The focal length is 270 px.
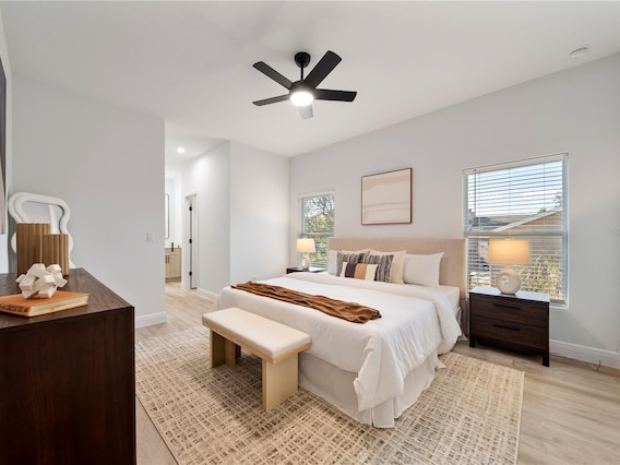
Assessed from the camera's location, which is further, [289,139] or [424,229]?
[289,139]

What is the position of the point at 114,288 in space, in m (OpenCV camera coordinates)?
(-2.39, 0.68, 3.16)

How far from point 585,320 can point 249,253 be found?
13.9ft

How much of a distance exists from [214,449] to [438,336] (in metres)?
1.89

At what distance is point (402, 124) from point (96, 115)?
388cm

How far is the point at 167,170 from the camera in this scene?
6259 millimetres

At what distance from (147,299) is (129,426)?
9.95 ft

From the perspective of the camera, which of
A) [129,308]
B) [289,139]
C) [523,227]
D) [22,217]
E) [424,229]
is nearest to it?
[129,308]

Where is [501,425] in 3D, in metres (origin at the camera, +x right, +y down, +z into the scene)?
(1.20, 1.21, 1.75)

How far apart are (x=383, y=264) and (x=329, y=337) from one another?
5.60 feet

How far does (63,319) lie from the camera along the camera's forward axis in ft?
2.45

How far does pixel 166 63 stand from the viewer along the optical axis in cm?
243

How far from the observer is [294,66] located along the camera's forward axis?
8.24 ft

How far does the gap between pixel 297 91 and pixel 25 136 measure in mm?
2811

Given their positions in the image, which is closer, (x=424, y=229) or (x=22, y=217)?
(x=22, y=217)

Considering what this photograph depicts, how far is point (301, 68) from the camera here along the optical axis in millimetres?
2388

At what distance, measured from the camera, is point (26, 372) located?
0.68 m

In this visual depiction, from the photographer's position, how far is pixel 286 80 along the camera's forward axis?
2.22m

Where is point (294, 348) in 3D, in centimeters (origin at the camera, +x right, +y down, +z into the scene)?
(-11, 80, 184)

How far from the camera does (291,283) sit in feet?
10.7

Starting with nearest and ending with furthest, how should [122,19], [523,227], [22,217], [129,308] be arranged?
1. [129,308]
2. [122,19]
3. [22,217]
4. [523,227]

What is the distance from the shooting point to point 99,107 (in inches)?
120

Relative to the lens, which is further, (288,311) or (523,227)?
(523,227)
